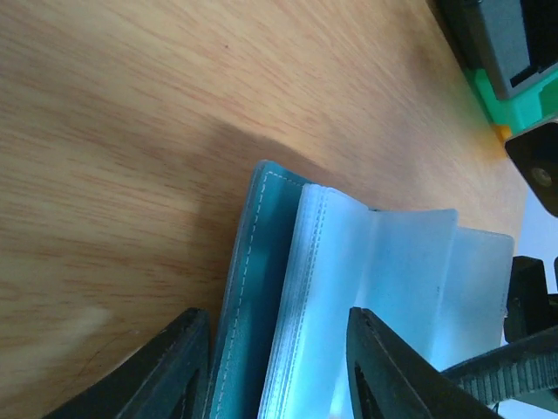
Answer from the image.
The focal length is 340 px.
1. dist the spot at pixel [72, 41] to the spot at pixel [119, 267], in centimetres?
5.3 cm
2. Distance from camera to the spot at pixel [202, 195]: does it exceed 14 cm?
No
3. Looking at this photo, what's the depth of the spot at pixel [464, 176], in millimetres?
307 mm
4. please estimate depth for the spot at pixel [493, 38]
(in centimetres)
20.5 cm
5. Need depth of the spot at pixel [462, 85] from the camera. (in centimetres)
27.4 cm
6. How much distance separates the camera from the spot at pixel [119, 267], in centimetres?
8.7 cm
